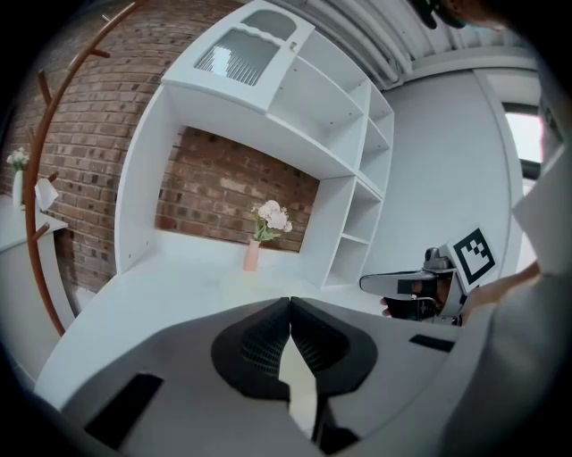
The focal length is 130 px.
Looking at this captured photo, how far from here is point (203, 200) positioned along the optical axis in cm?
53.3

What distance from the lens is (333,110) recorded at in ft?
1.658

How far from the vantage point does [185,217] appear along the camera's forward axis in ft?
1.676

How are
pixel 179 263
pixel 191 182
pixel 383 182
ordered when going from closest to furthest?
pixel 179 263
pixel 191 182
pixel 383 182

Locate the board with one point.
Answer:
(299,379)

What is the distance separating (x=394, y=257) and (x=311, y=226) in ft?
2.159

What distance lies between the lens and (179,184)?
0.470 metres

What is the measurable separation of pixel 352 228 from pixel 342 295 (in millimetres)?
403

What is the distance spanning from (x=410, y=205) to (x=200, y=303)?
121.2 centimetres

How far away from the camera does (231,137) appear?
0.457 metres

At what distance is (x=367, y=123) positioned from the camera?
19.92 inches

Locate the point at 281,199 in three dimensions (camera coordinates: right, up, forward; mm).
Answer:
(-35, 157, 703)

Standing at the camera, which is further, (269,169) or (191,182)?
(269,169)

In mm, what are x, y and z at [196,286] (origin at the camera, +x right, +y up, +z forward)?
(-260, -165, 324)

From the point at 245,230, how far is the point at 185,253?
290mm

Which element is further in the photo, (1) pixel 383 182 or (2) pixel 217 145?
(1) pixel 383 182

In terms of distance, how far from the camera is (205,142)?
1.562 feet

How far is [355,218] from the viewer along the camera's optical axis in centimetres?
76.0
